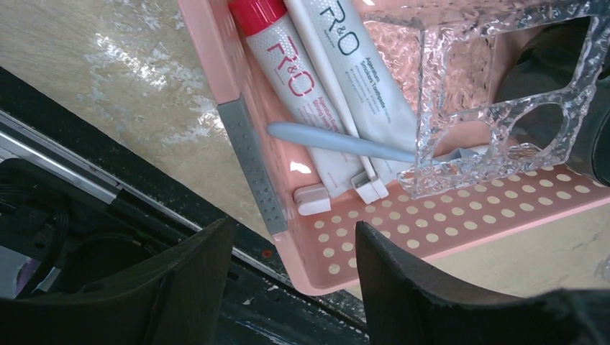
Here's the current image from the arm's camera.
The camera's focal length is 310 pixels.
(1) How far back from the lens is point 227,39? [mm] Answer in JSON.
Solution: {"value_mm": 140}
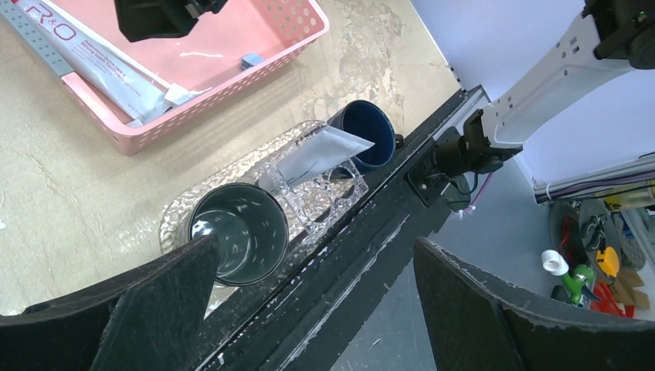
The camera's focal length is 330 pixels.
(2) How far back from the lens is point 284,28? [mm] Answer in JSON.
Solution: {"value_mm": 463}
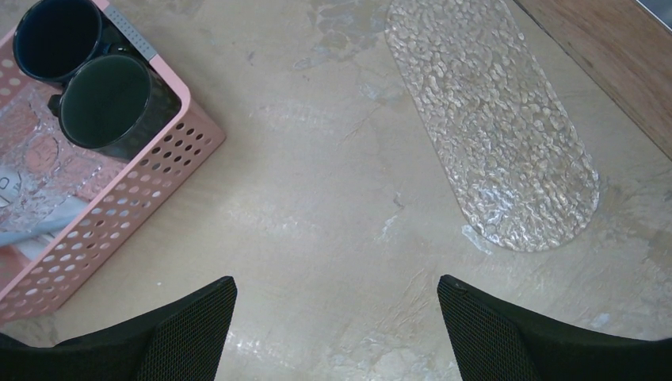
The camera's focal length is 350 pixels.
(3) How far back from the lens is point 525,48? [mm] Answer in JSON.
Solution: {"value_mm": 323}
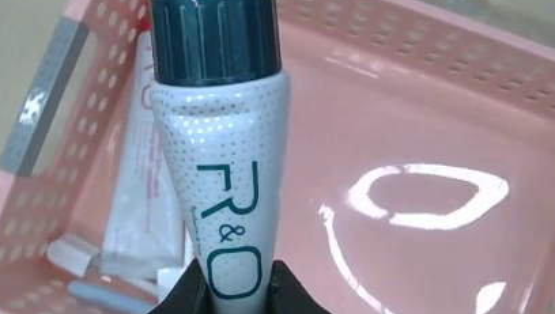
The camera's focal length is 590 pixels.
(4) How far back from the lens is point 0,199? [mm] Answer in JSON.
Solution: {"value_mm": 273}
